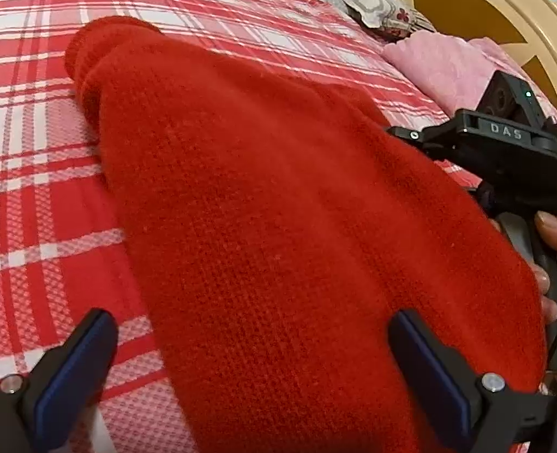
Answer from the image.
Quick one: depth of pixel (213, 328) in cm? About 9.1 cm.
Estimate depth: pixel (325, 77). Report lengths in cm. About 36.5 cm.
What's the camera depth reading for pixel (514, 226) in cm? About 17.6 cm.
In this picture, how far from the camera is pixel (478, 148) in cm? About 16.9 cm.
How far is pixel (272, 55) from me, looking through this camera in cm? About 33.5 cm.
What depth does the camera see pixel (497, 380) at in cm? About 7.0 cm.
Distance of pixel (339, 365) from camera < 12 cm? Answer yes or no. Yes.
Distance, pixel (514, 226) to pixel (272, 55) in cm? About 29.3 cm.
